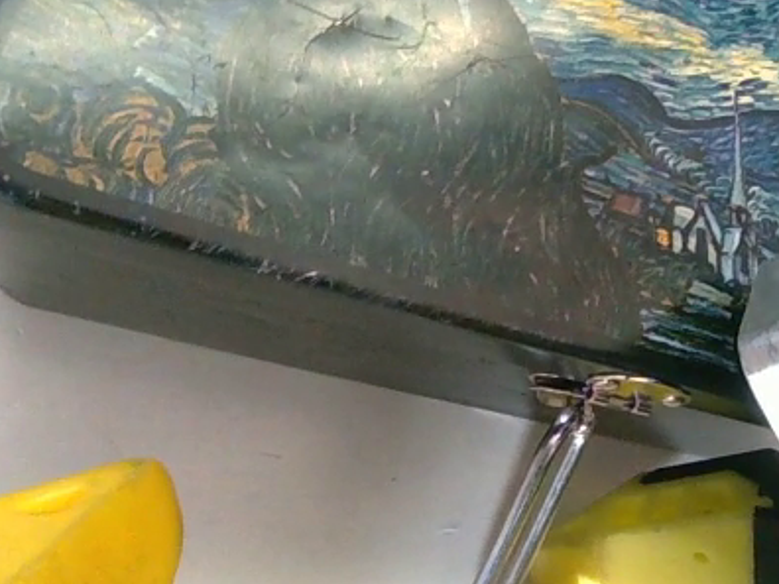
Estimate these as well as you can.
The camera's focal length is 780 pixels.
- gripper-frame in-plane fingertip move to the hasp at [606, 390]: 1.9 cm right; 2.7 cm down
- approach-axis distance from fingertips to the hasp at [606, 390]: 5.3 cm
